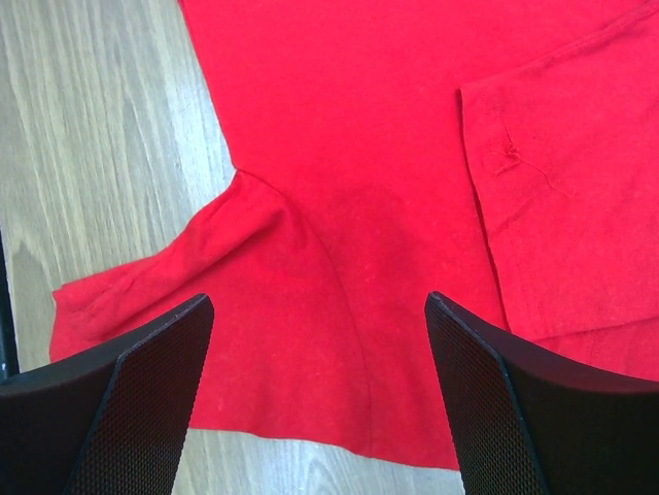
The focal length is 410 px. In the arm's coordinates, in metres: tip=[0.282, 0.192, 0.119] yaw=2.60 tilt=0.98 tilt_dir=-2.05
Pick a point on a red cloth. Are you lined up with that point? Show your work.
Red cloth: at (357, 208)
Going straight down, the gripper lands at: (336, 298)
Error right in the picture ≈ 0.013 m
Error up in the picture ≈ 0.056 m
Picture right, in the arm's axes = (cos(yaw), sin(yaw)) = (cos(2.60), sin(2.60)) = (-0.857, 0.516)
Picture up, in the arm's axes = (-sin(yaw), cos(yaw)) = (-0.516, -0.857)
Move = error right * picture right + error up * picture up = 0.013 * (-0.857, 0.516) + 0.056 * (-0.516, -0.857) = (-0.040, -0.041) m
Target = tip + move = (0.282, 0.192) + (-0.040, -0.041) = (0.242, 0.151) m
Length of the move = sqrt((-0.040)^2 + (-0.041)^2) = 0.057 m
Lined up (within 0.02 m)? 0.057 >= 0.02, so no
